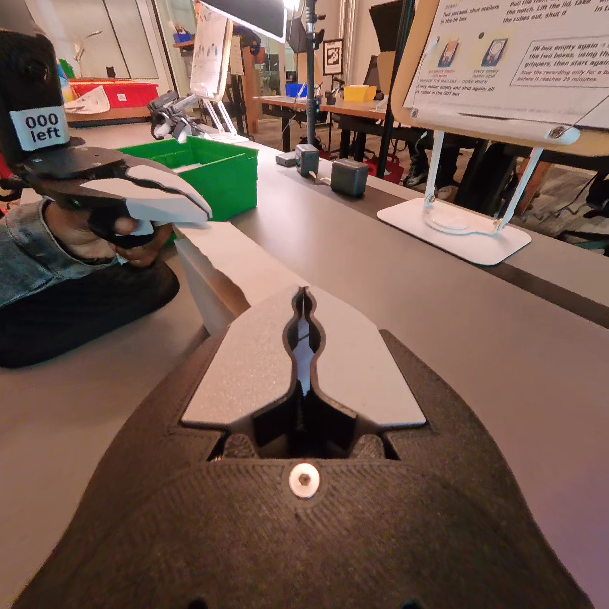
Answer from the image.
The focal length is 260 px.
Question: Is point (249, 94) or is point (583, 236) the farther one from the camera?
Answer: point (249, 94)

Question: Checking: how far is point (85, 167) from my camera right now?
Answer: ~0.21 metres

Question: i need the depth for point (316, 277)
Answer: ~0.35 metres

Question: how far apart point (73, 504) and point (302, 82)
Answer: ~3.47 metres

